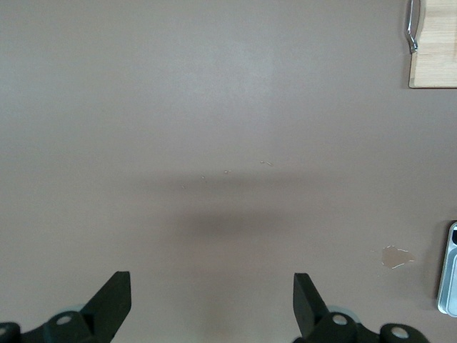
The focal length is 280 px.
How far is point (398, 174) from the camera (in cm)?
53.7
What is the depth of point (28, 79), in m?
0.512
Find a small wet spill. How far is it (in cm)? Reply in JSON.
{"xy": [395, 257], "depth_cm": 57.1}
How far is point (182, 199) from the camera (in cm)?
55.4
